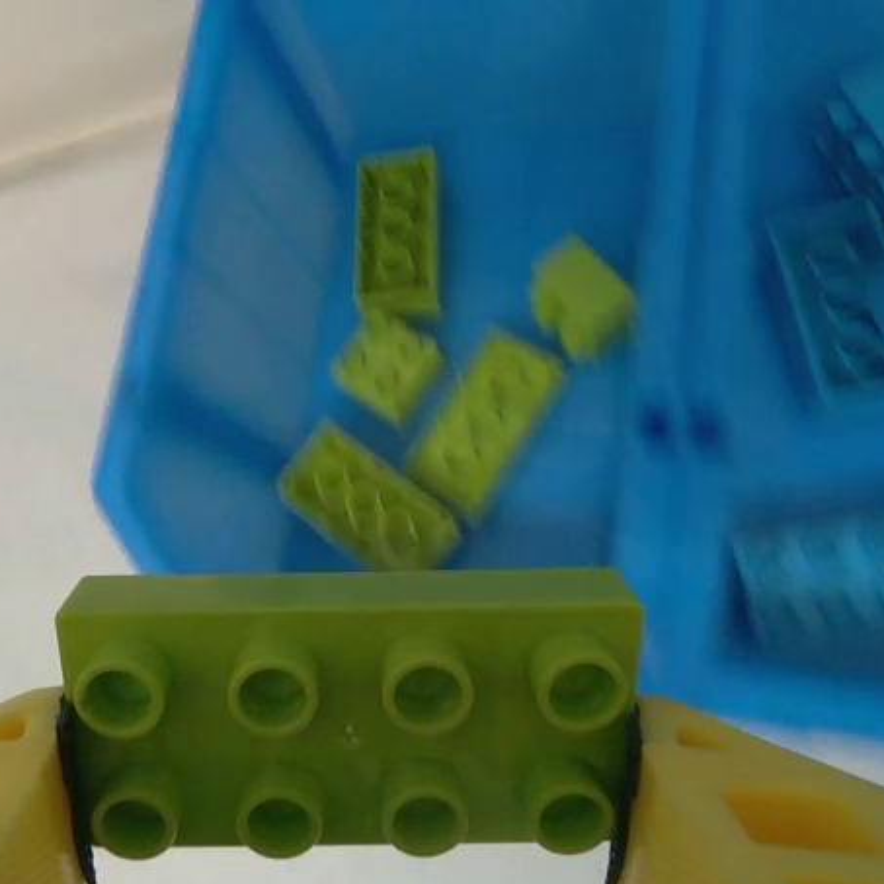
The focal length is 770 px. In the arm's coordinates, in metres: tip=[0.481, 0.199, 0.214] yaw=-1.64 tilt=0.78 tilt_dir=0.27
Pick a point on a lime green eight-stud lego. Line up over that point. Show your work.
Lime green eight-stud lego: pixel (348, 713)
Going straight down, the gripper lands at: (350, 742)
Error right in the image ≈ 0.004 m
Error up in the image ≈ 0.004 m
Image right, in the arm's axes = (cos(yaw), sin(yaw)) = (cos(-1.64), sin(-1.64)) = (-0.069, -0.998)
Image up, in the arm's axes = (-sin(yaw), cos(yaw)) = (0.998, -0.069)
Move = error right × image right + error up × image up = 0.004 × (-0.069, -0.998) + 0.004 × (0.998, -0.069) = (0.004, -0.004) m
Target = tip + move = (0.481, 0.199) + (0.004, -0.004) = (0.485, 0.195) m
Length of the move = √(0.004² + (-0.004)²) = 0.006 m
Lined up to begin with (within 0.02 m)? 0.006 < 0.02, so yes
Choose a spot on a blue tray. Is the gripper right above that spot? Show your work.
Blue tray: pixel (164, 401)
Going straight down, the gripper lands at: (350, 742)
Error right in the image ≈ -0.087 m
Error up in the image ≈ 0.085 m
Image right, in the arm's axes = (cos(yaw), sin(yaw)) = (cos(-1.64), sin(-1.64)) = (-0.069, -0.998)
Image up, in the arm's axes = (-sin(yaw), cos(yaw)) = (0.998, -0.069)
Move = error right × image right + error up × image up = -0.087 × (-0.069, -0.998) + 0.085 × (0.998, -0.069) = (0.091, 0.081) m
Target = tip + move = (0.481, 0.199) + (0.091, 0.081) = (0.572, 0.280) m
Length of the move = √(0.091² + 0.081²) = 0.122 m
Lined up (within 0.02 m)? 0.122 ≥ 0.02, so no
